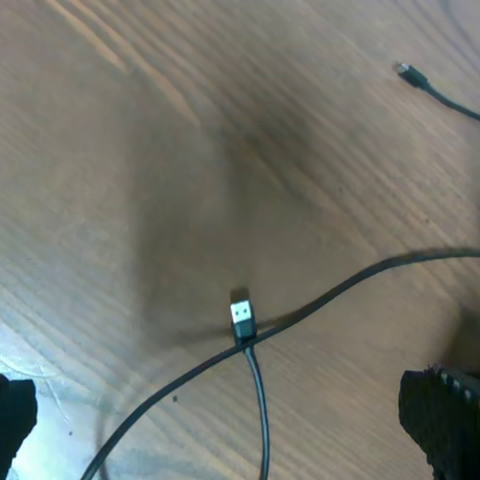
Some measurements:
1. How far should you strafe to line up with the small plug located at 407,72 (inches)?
6.1 in right
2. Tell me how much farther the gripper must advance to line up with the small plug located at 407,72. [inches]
about 12.0 in
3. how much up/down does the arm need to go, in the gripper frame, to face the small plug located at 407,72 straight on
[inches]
1.6 in up
